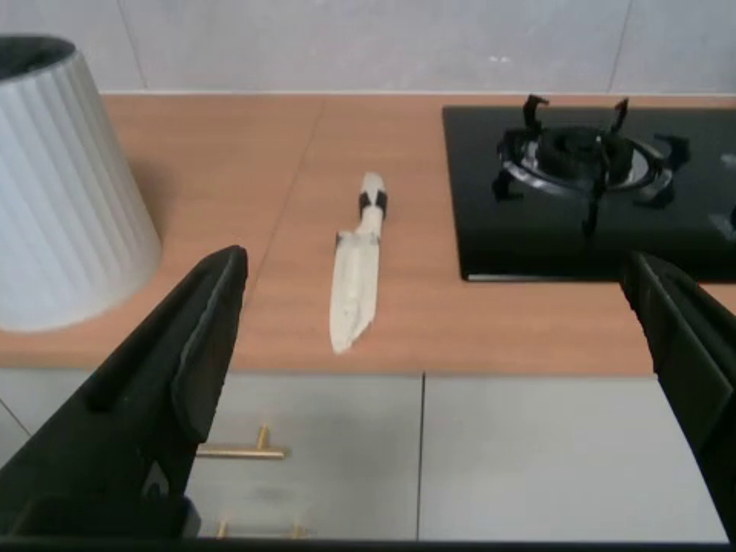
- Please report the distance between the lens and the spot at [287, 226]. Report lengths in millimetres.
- 503 millimetres
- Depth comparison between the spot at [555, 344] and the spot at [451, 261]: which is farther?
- the spot at [451, 261]
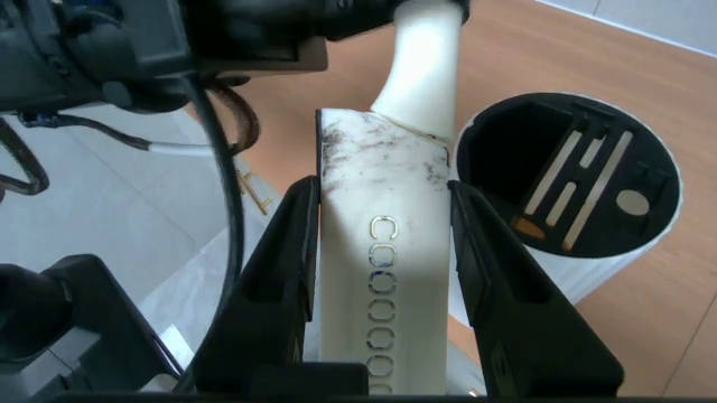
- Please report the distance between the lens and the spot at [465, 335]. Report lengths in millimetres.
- 377 millimetres
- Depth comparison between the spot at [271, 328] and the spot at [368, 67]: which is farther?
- the spot at [368, 67]
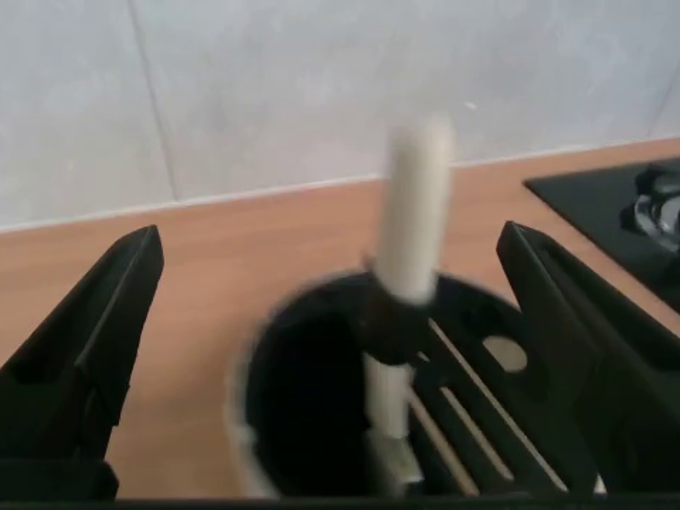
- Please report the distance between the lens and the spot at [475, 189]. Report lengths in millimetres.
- 724 millimetres
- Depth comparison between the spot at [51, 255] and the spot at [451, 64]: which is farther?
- the spot at [451, 64]
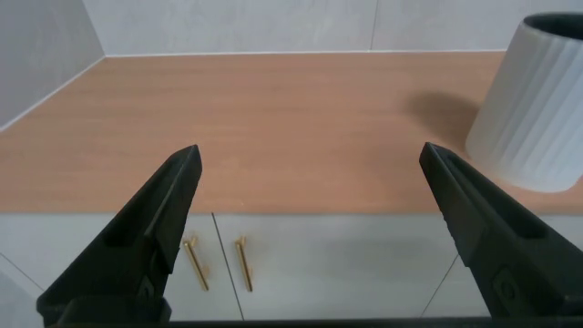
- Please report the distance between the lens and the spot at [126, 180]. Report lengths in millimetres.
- 447 millimetres
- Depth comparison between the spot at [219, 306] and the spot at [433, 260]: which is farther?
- the spot at [219, 306]
